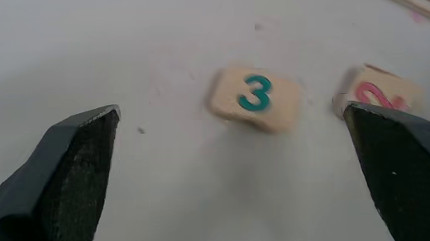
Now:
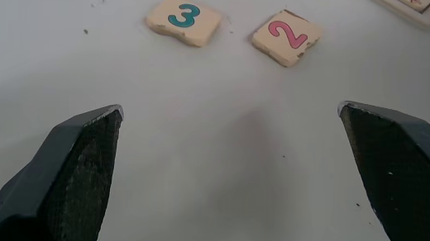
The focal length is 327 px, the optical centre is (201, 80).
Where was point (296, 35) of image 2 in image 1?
[389, 99]
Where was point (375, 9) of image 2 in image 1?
out of view
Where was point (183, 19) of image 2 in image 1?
[257, 99]
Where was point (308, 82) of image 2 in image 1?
hidden
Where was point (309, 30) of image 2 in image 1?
[403, 90]
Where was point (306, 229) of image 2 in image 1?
out of view
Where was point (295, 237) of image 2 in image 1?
out of view
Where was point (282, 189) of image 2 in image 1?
out of view
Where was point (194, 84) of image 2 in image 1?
[292, 193]
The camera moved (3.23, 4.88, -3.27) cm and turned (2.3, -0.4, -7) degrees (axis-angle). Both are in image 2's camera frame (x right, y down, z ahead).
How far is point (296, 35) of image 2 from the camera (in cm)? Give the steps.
In image 1: (389, 99)
Lens distortion: small
Corrected for the turn = (389, 99) rotated by (-2.3, 0.4, 7) degrees = (388, 135)
Parallax in y = 135 - 35 = 100 px
Pixels from centre = 135 - 80 = 55 px
Depth = (focal length · move down - pixels from centre · move ahead) / parallax = (327 · 4.88 - 55 · (-3.27)) / 100 = (1595.76 - (-179.85)) / 100 = 1775.61 / 100 = 17.8 cm
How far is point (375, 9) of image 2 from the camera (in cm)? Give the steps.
In image 1: out of view, so can't triangulate
Estimated depth ≈ 20.6 cm
